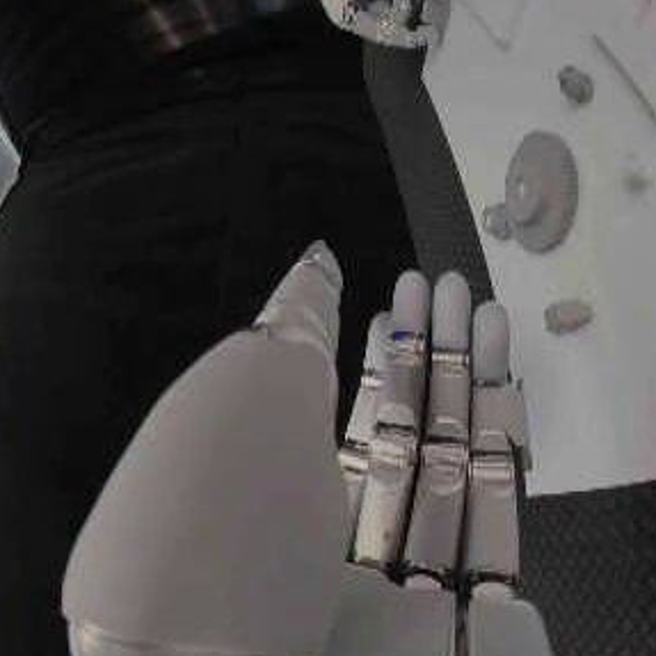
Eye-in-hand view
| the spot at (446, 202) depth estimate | 33.3 cm |
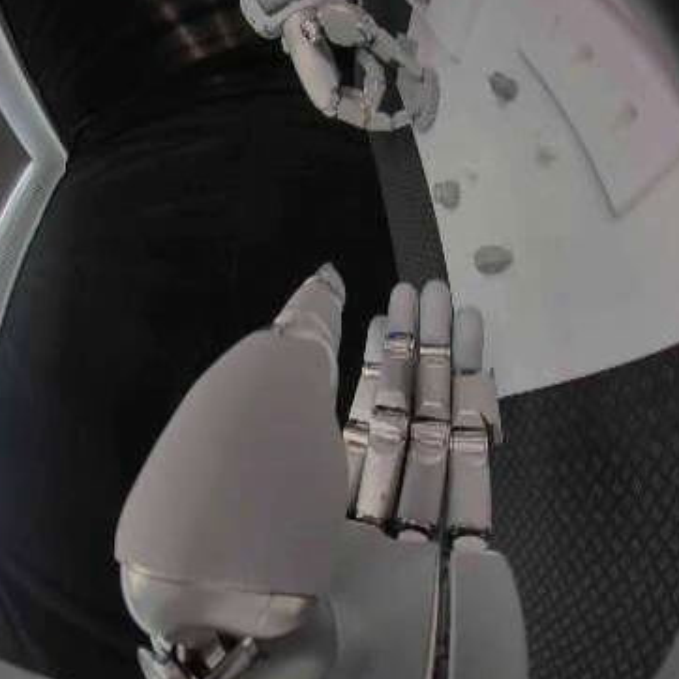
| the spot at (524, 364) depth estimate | 15.6 cm |
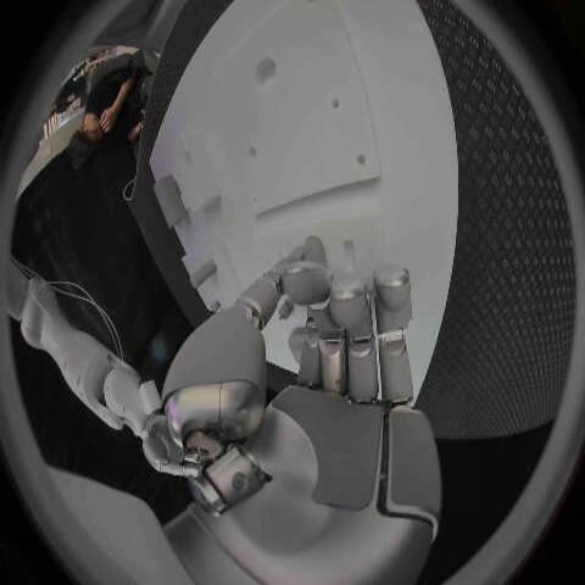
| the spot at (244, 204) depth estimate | 15.2 cm |
